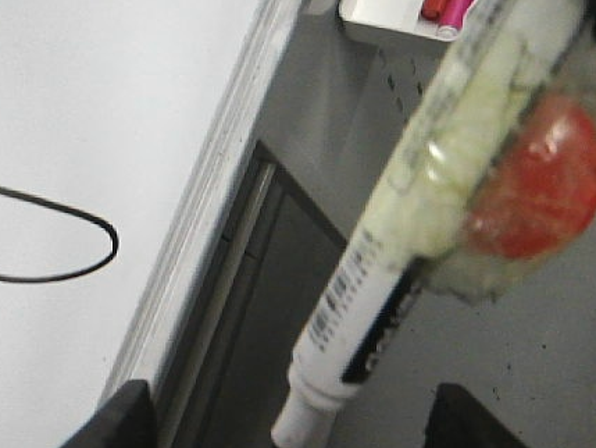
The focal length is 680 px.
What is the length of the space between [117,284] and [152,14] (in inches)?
4.20

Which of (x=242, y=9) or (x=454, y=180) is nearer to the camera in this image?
(x=454, y=180)

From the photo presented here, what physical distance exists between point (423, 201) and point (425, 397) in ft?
3.213

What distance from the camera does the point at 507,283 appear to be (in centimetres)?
11.6

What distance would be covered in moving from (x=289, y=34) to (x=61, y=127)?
0.111 meters

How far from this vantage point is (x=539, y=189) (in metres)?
0.107

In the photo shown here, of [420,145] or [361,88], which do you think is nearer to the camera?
[420,145]

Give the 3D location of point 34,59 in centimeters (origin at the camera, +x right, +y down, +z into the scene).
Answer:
(-9.2, -5.8, 24.1)

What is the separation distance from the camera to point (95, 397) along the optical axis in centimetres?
27.0

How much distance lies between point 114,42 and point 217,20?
49mm

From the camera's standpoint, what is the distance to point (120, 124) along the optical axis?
0.266 m

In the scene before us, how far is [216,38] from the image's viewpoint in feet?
0.954

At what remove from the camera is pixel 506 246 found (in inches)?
4.35

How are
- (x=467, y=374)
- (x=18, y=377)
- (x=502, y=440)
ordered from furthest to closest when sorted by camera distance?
(x=467, y=374)
(x=18, y=377)
(x=502, y=440)

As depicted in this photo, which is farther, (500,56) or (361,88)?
(361,88)

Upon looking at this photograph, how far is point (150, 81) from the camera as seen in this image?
0.894ft

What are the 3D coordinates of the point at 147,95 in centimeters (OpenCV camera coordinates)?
(-5.9, -5.1, 27.2)

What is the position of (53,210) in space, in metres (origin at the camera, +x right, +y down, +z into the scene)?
(-0.091, -0.005, 0.255)

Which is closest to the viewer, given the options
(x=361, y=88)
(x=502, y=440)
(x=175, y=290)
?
(x=502, y=440)

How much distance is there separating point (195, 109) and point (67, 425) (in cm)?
13.6

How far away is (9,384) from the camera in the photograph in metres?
0.250

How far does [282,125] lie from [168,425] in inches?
7.34

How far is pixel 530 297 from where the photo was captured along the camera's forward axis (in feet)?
3.371
